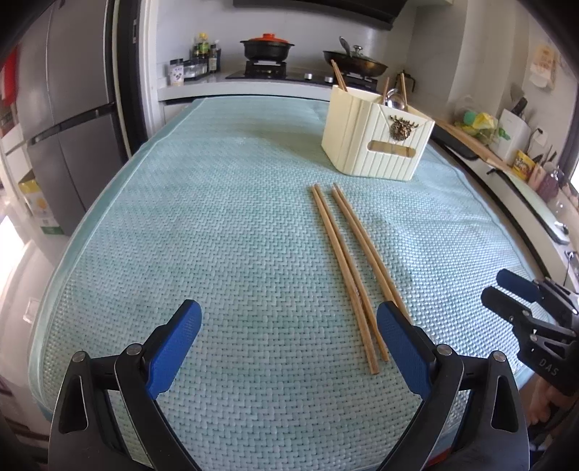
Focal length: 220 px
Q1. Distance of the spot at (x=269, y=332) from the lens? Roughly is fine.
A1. 6 in

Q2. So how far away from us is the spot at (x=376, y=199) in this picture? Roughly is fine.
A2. 12 in

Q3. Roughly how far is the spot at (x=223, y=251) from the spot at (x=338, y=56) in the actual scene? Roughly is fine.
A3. 39 in

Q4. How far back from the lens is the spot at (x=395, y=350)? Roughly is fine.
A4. 3 in

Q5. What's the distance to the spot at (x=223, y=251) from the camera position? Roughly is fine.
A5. 8 in

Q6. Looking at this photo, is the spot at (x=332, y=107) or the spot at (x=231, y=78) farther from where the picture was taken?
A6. the spot at (x=231, y=78)

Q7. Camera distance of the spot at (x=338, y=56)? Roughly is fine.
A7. 28 in

